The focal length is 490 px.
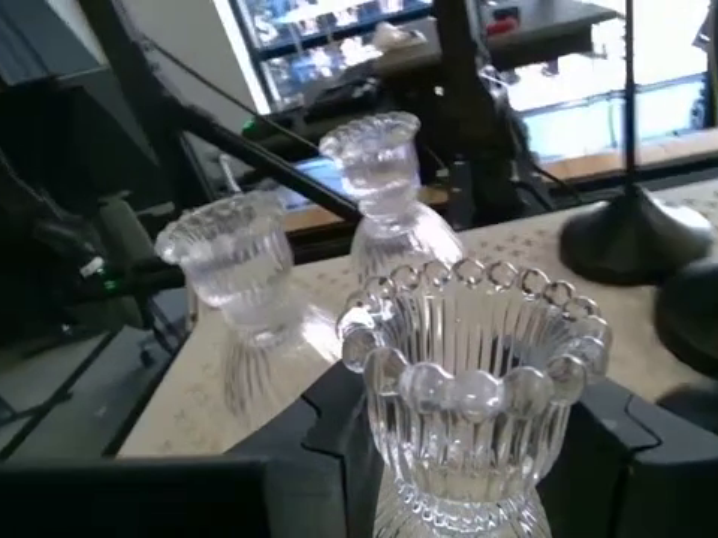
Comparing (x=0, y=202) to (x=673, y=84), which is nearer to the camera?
(x=0, y=202)

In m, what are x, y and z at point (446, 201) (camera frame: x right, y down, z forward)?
(0.122, -0.093, 0.657)

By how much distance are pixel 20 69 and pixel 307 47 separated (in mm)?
1644

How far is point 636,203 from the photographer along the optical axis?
21.2 cm

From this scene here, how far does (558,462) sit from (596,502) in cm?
1.1

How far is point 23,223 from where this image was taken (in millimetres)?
677

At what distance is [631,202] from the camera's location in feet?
0.700

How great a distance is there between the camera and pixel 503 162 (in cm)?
54.3

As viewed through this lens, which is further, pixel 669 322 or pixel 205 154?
pixel 205 154

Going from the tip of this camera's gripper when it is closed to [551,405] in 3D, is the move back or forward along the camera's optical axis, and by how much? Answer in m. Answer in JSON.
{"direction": "back", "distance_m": 0.042}

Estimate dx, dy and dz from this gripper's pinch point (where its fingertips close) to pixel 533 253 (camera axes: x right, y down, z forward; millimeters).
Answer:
(69, -27, 139)

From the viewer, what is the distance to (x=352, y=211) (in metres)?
0.605

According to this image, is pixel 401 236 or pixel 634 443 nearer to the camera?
pixel 634 443

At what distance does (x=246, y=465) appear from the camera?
0.036m

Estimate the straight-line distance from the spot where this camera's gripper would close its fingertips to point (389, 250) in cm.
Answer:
10.8

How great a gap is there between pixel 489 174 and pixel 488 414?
52.6cm

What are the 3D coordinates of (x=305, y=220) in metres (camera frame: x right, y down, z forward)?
(-0.078, -0.074, 0.752)

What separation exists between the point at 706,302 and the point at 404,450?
146mm

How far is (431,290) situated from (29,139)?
1.663m

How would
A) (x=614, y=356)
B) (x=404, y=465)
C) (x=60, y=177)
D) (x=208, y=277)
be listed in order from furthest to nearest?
1. (x=60, y=177)
2. (x=614, y=356)
3. (x=208, y=277)
4. (x=404, y=465)

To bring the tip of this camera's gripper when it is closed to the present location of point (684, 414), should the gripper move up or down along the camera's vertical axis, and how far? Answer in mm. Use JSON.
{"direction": "down", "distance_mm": 24}

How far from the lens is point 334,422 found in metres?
0.066

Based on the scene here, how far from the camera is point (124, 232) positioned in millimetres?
1580

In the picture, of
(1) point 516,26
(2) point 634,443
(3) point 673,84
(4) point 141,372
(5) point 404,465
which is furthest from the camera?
(3) point 673,84

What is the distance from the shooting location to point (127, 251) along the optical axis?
5.240 ft

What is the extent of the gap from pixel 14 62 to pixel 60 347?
1315 mm

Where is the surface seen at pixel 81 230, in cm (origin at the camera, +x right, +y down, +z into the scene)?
(-38.9, -5.4, 72.7)
